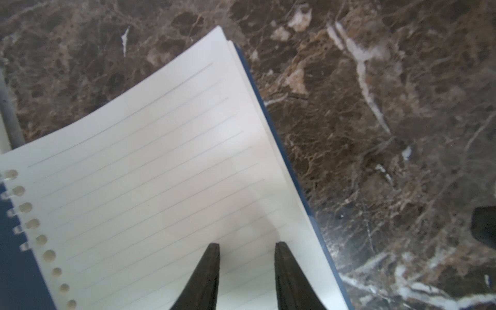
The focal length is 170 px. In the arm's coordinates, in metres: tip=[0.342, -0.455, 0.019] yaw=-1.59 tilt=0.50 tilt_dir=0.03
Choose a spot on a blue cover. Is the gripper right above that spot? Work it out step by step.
Blue cover: pixel (240, 53)
Spot straight below the gripper: (246, 249)
Offset right in the image ≈ -0.004 m
Offset up in the image ≈ 0.108 m
Image right, in the arm's axes = (cos(yaw), sin(yaw)) = (cos(-1.59), sin(-1.59)) = (-0.019, -1.000)
Image up, in the arm's axes = (-sin(yaw), cos(yaw)) = (1.000, -0.019)
Move = offset right * image right + offset up * image up = -0.004 * (-0.019, -1.000) + 0.108 * (1.000, -0.019) = (0.108, 0.002) m
Goal = tip + move = (0.342, -0.455) + (0.108, 0.002) = (0.450, -0.453) m
Length of the move = sqrt(0.108^2 + 0.002^2) = 0.108 m
Lined up (within 0.02 m)? 0.108 >= 0.02, so no
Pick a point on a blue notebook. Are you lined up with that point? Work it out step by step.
Blue notebook: pixel (168, 175)
Spot straight below the gripper: (246, 249)
Offset right in the image ≈ -0.046 m
Offset up in the image ≈ 0.039 m
Image right, in the arm's axes = (cos(yaw), sin(yaw)) = (cos(-1.59), sin(-1.59)) = (-0.019, -1.000)
Image up, in the arm's axes = (-sin(yaw), cos(yaw)) = (1.000, -0.019)
Move = offset right * image right + offset up * image up = -0.046 * (-0.019, -1.000) + 0.039 * (1.000, -0.019) = (0.040, 0.045) m
Goal = tip + move = (0.342, -0.455) + (0.040, 0.045) = (0.382, -0.410) m
Length of the move = sqrt(0.040^2 + 0.045^2) = 0.060 m
Lined up (within 0.02 m)? 0.060 >= 0.02, so no
